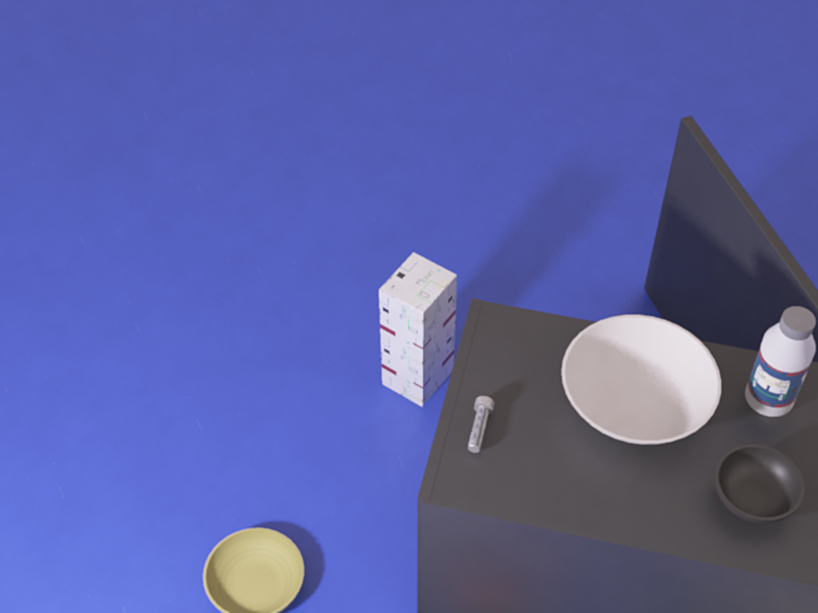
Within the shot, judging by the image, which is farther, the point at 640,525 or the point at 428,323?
the point at 428,323

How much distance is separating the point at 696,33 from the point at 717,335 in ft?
2.397

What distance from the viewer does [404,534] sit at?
1.531m

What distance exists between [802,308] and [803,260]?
26.00 inches

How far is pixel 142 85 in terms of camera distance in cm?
204.0

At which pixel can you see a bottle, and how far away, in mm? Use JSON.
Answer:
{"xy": [782, 363], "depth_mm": 1183}

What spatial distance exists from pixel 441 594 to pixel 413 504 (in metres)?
0.239

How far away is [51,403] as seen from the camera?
165.2 centimetres

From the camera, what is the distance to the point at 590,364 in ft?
4.174

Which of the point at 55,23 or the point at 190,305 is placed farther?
the point at 55,23

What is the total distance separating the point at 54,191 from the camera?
189.2 centimetres

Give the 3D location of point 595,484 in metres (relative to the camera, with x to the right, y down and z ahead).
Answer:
(0.176, 0.169, 1.201)

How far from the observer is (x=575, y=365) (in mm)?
1258

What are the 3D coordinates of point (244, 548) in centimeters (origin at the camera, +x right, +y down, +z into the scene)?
(-19.4, 28.7, 150.7)

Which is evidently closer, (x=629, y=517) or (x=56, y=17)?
(x=629, y=517)

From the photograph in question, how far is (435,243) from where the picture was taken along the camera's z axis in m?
1.824

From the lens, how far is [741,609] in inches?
47.20

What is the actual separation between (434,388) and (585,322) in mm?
375
